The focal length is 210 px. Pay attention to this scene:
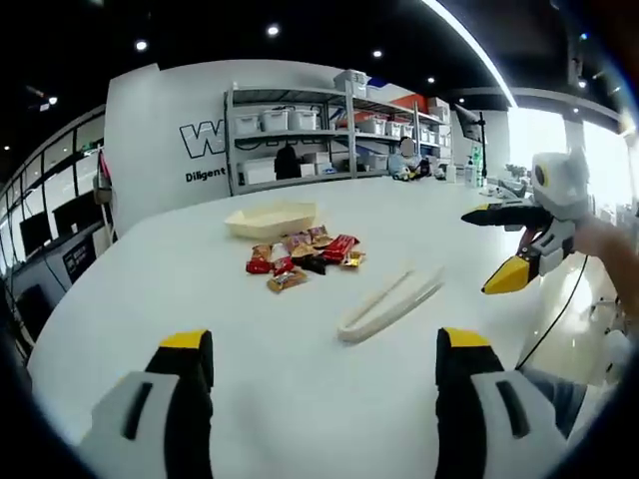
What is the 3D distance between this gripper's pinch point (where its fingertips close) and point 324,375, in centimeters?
4.6

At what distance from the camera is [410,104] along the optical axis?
3.531 metres

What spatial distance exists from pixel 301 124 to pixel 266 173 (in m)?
0.676

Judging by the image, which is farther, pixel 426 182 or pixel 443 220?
pixel 426 182

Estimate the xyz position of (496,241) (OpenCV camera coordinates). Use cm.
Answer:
(33.3, 0.4, 30.6)

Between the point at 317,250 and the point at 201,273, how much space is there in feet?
0.583

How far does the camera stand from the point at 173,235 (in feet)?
1.555

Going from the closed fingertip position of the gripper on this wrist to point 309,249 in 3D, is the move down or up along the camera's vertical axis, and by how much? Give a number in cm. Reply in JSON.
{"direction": "up", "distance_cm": 3.6}

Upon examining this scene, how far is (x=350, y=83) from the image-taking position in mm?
2197

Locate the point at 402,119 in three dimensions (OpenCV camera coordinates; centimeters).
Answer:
(148.6, -227.3, 330.8)

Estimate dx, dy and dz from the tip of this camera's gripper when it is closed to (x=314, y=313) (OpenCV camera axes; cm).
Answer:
(-0.7, 2.0, 6.9)

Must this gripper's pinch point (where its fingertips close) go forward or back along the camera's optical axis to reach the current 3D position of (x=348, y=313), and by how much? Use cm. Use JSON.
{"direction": "forward", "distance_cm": 6.5}

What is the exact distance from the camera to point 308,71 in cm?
244.0

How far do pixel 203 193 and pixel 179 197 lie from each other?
32.5cm

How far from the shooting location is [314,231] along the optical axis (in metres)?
0.363

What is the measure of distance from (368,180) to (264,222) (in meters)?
0.954

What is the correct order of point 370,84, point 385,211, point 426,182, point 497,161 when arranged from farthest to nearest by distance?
point 497,161
point 370,84
point 426,182
point 385,211

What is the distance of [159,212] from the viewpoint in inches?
77.92

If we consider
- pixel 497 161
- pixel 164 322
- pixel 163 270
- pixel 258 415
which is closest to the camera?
pixel 258 415

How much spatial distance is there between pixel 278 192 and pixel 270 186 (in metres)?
1.296

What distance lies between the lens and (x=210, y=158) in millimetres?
2218

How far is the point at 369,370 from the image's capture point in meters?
0.128

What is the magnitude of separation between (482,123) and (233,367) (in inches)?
96.40

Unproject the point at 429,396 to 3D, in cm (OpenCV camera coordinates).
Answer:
(7.0, 10.3, 9.7)

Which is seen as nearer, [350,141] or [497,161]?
[350,141]

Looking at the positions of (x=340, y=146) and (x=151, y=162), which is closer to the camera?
(x=151, y=162)

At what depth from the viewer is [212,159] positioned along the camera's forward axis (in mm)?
2236
